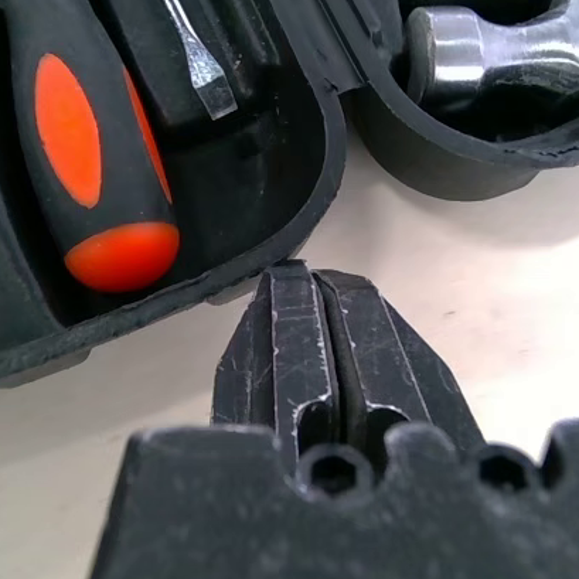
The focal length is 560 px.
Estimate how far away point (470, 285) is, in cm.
13.6
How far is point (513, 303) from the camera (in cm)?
13.6
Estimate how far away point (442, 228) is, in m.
0.140
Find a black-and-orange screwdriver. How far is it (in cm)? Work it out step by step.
Location: (88, 145)
Endpoints: (18, 120), (133, 85)
Apparent size = √((133 − 18)² + (120 − 85)²) = 120 px
Actual size ≈ 2.3 cm
Distance from the camera = focal length × actual size ÷ apparent size = 560 × 2.3 ÷ 120 = 10.7 cm
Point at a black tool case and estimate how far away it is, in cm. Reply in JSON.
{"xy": [299, 10], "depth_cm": 11.7}
